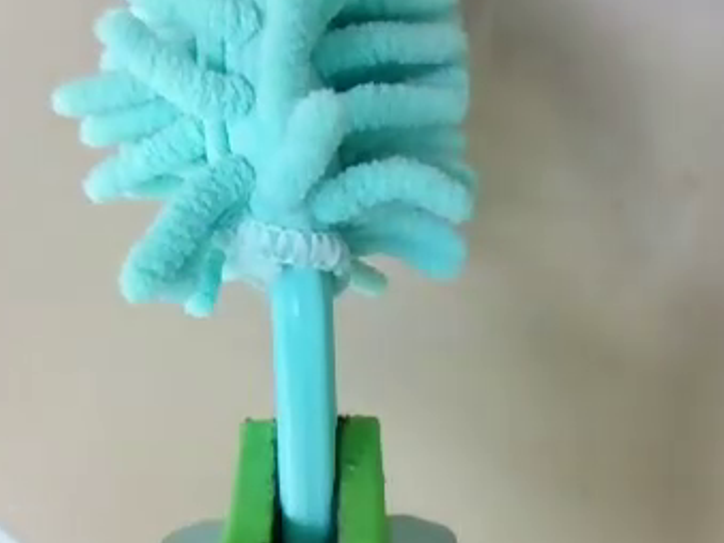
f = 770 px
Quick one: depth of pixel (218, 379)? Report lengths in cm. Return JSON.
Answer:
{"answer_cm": 31.0}
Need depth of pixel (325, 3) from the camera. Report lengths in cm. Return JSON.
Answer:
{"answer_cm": 11.2}
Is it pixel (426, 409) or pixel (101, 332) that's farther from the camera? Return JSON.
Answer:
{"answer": "pixel (101, 332)"}
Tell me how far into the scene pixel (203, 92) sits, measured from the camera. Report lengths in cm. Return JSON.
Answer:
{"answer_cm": 11.4}
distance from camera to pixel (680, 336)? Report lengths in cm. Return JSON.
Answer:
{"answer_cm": 24.2}
